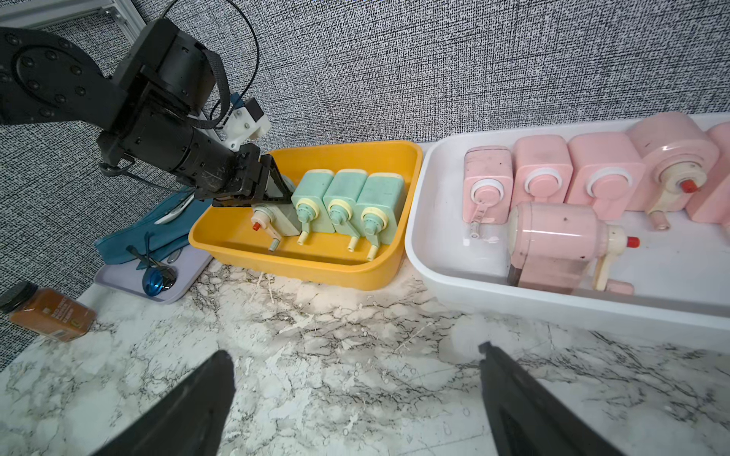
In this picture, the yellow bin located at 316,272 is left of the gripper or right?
left
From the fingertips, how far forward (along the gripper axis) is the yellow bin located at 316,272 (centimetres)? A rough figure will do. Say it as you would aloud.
nineteen centimetres
